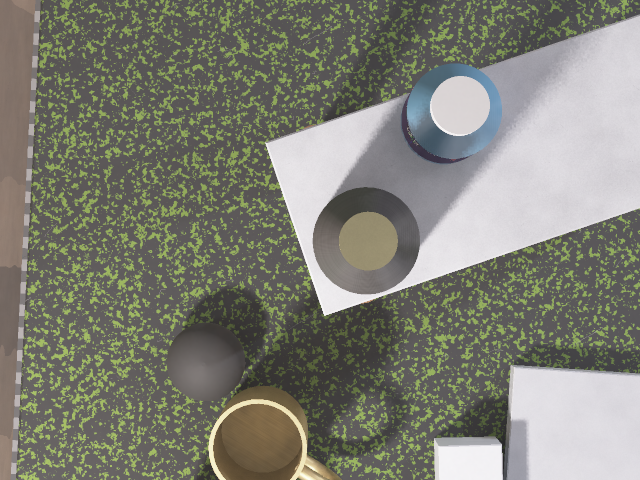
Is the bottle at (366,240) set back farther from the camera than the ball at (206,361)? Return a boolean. false
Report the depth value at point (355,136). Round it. approx. 108 cm
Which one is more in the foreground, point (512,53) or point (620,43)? point (620,43)
